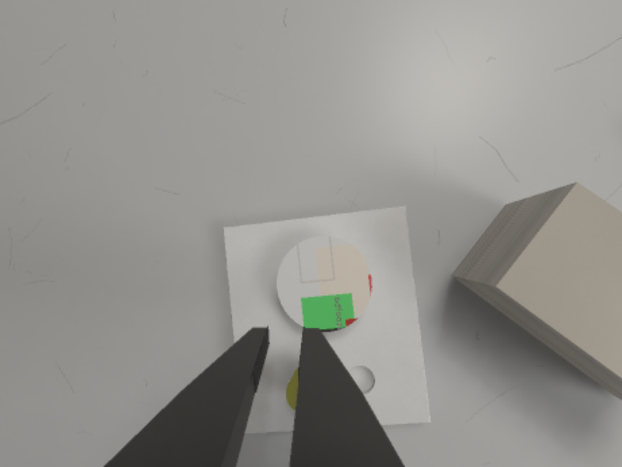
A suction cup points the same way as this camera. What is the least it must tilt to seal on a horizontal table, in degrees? 9 degrees.
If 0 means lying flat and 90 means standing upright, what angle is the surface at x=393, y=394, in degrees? 0 degrees.
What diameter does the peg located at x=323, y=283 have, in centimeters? 4.8 centimeters.
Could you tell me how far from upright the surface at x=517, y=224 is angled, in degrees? 0 degrees.
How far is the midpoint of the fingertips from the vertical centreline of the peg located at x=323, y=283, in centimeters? 2.3 centimeters.
